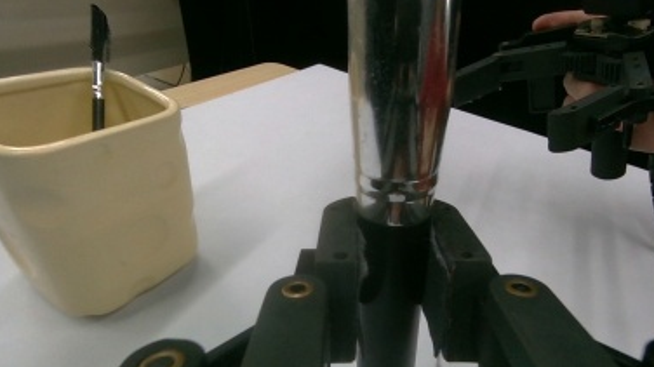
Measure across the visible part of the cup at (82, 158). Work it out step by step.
Physical size: about 13.5 cm
Opposite edges: (72, 68), (100, 314)
Apparent size = sqrt((100 - 72)^2 + (314 - 68)^2) = 248 px
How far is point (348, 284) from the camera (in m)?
0.074
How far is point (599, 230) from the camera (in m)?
0.348
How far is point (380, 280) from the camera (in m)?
0.084
